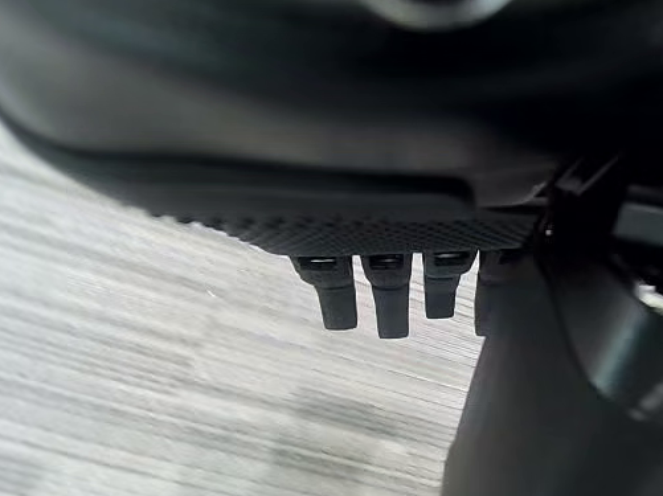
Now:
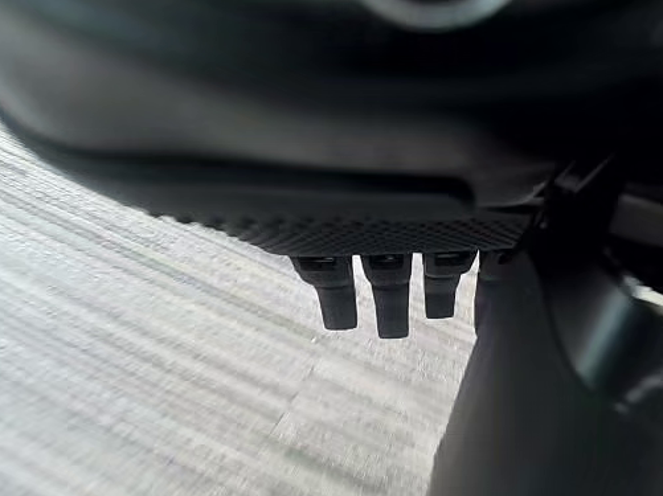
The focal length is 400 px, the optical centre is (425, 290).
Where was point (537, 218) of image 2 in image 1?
on the gripper
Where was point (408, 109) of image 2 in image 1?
on the gripper
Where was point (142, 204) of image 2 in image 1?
on the gripper
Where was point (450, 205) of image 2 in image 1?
on the gripper
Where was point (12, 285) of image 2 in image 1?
out of view
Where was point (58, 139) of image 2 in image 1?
on the gripper
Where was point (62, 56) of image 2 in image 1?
on the gripper
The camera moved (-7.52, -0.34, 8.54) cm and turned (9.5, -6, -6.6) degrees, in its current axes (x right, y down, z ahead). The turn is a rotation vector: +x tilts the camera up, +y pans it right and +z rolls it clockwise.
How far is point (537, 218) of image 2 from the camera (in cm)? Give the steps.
In image 1: it moves with the camera, so can't triangulate
Depth: about 6.6 cm
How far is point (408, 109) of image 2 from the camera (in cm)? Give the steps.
In image 1: it moves with the camera, so can't triangulate
Depth: about 4.8 cm
